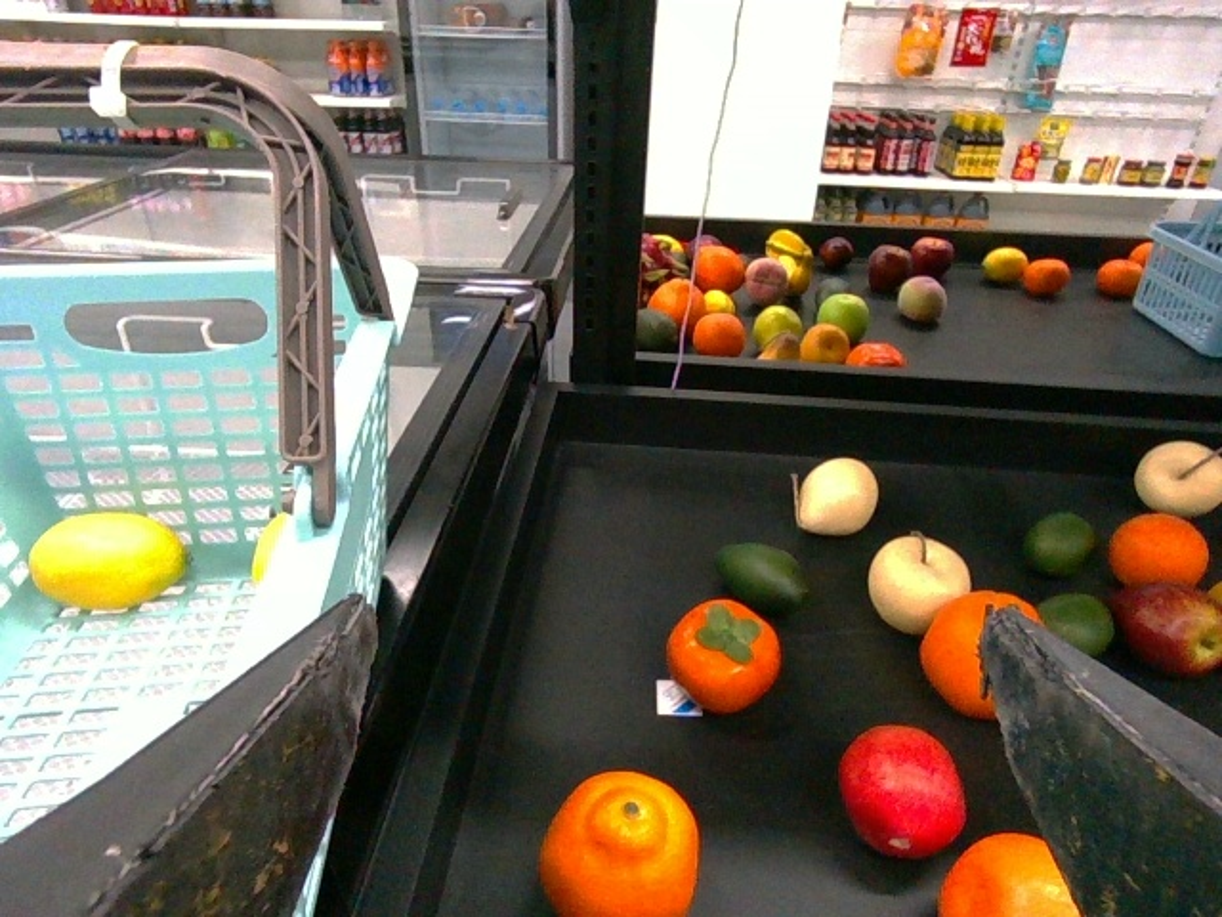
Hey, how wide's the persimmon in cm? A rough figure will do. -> 8 cm
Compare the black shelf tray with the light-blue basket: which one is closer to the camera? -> the light-blue basket
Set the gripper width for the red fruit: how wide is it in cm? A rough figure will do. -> 8 cm
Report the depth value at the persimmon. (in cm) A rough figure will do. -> 58 cm
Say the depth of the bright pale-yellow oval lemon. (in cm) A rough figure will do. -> 43 cm
